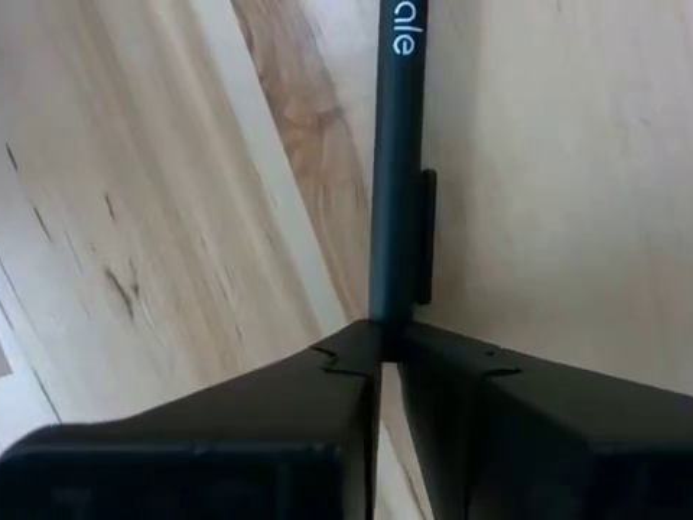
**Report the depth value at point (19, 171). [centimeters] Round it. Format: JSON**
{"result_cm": 11}

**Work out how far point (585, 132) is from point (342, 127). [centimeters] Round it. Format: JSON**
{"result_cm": 5}

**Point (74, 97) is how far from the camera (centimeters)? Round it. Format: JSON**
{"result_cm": 10}

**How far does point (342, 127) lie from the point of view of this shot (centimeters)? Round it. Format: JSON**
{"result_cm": 10}

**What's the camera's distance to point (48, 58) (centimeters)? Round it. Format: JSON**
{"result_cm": 10}

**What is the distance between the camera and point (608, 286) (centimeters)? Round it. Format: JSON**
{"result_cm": 10}

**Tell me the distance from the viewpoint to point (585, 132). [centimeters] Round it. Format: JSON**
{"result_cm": 9}

